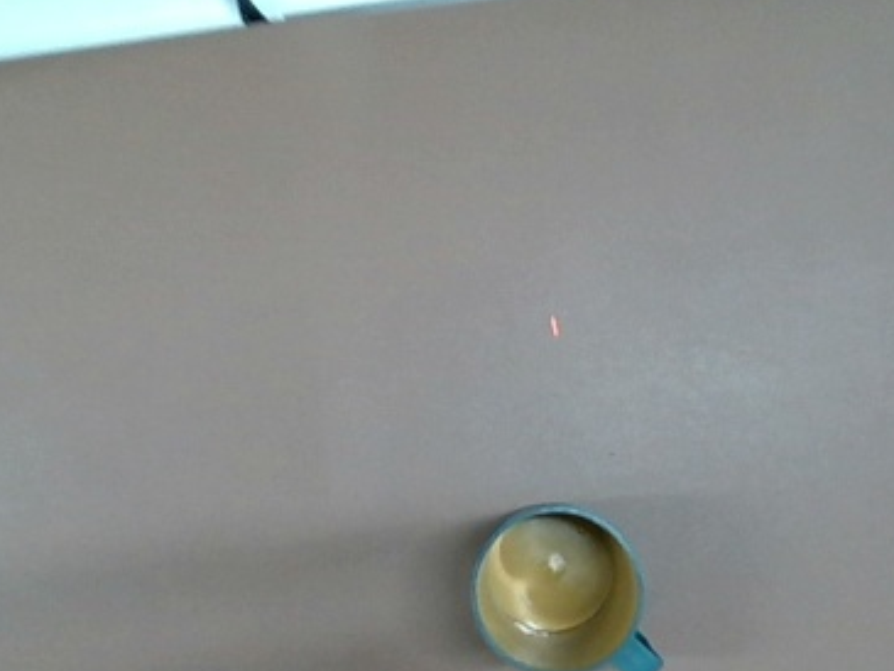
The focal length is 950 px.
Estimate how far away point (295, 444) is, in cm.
55.1
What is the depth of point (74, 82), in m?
0.56
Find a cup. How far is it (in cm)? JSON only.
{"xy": [557, 574], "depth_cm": 53.8}
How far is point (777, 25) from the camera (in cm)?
52.6
